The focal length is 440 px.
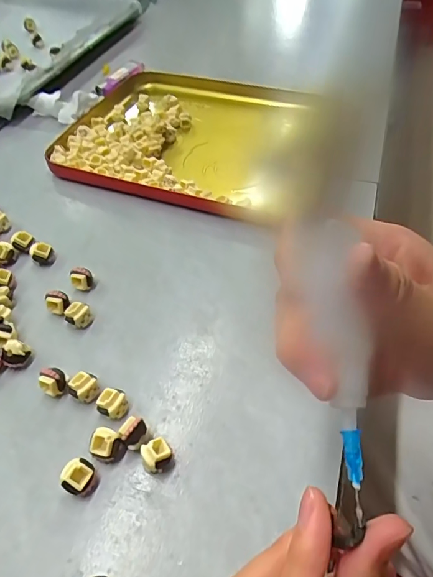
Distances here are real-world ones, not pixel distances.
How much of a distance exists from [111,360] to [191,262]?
10.0 centimetres

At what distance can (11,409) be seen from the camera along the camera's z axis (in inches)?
10.19

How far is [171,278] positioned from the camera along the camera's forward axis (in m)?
0.327

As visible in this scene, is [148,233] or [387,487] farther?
[387,487]

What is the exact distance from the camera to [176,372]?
0.271 m

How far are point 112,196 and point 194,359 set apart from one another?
7.37 inches

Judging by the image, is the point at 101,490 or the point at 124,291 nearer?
the point at 101,490

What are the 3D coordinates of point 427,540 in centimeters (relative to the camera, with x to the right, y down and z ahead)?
(19.3, 23.1, 39.8)

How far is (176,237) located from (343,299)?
0.714ft

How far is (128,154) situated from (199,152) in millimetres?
72

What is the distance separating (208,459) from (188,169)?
275mm

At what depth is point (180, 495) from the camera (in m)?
0.224

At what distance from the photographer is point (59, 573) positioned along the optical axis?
0.204m

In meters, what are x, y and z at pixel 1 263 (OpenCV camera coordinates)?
(-0.162, -0.019, 0.329)

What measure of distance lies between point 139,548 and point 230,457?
0.062 metres

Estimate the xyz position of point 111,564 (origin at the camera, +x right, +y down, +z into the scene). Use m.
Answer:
(-0.050, 0.131, 0.206)

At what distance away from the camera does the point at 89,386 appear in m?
0.255

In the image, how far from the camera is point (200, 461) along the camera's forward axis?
23.5 centimetres

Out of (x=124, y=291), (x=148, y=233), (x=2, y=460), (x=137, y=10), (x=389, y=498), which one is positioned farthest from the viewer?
(x=137, y=10)

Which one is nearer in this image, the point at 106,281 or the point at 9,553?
the point at 9,553

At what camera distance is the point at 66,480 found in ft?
0.716

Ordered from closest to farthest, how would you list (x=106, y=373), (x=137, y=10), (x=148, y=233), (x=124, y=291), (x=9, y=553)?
(x=9, y=553)
(x=106, y=373)
(x=124, y=291)
(x=148, y=233)
(x=137, y=10)

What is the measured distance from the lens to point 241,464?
0.768ft
